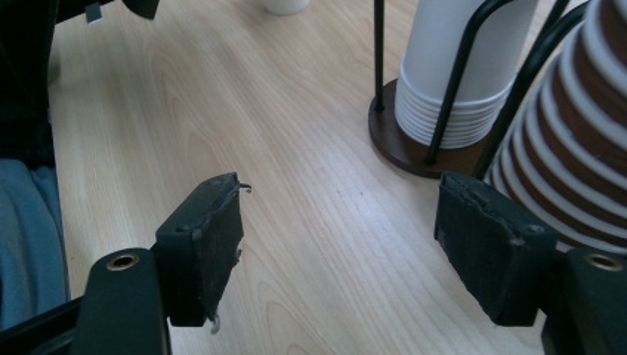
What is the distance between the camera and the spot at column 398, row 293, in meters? 0.202 m
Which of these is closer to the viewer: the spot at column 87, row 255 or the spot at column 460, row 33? the spot at column 460, row 33
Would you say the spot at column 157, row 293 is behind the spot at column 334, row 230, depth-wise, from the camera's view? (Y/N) N
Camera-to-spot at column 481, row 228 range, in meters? 0.077 m
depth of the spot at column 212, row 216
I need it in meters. 0.074 m
